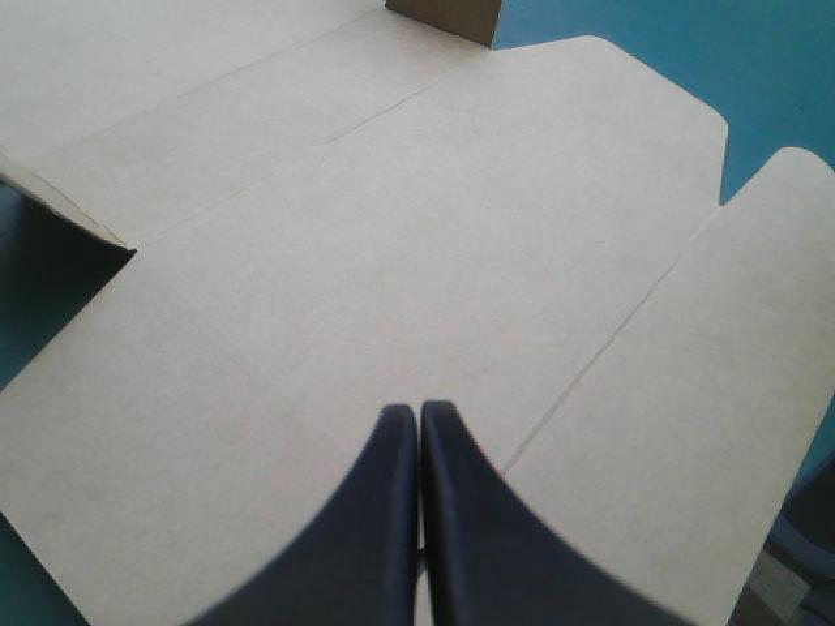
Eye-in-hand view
how far sideways is the box @ <393, 235> from the tool tip
Use mm. Roughly is fine. Just the number. Positive means right.

-10

By how much should the gripper move forward to bring its tips level with the box @ <393, 235>? Use mm. Roughly is fine. Just the number.

225

